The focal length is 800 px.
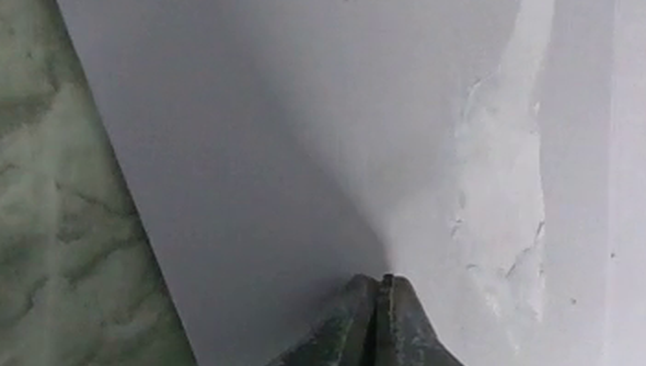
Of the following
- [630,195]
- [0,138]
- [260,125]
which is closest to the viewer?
[0,138]

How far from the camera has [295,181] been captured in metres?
0.132

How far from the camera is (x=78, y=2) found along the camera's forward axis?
0.334ft

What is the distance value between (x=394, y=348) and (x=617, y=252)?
0.389 feet

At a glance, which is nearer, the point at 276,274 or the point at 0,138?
the point at 0,138

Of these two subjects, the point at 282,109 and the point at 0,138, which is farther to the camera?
the point at 282,109

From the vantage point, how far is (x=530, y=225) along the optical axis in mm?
174

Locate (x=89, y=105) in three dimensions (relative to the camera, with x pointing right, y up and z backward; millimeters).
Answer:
(-30, 10, -109)

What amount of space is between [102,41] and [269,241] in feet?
0.145

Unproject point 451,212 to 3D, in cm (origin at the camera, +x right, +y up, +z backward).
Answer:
(2.6, -0.6, -15.7)

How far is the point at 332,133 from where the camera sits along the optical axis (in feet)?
0.435

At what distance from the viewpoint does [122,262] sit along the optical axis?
12.1 centimetres

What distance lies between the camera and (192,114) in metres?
0.117

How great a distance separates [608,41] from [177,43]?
0.320ft

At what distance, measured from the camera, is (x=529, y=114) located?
0.159m

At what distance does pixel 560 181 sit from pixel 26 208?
0.371 feet

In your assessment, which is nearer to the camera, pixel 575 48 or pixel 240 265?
pixel 240 265

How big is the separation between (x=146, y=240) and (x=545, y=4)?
8.6 centimetres

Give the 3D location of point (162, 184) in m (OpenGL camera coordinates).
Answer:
(-0.023, 0.000, -0.119)

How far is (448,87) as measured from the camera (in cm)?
14.3

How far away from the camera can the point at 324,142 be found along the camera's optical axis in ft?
0.433

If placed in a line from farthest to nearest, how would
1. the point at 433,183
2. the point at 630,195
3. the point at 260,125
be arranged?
the point at 630,195
the point at 433,183
the point at 260,125
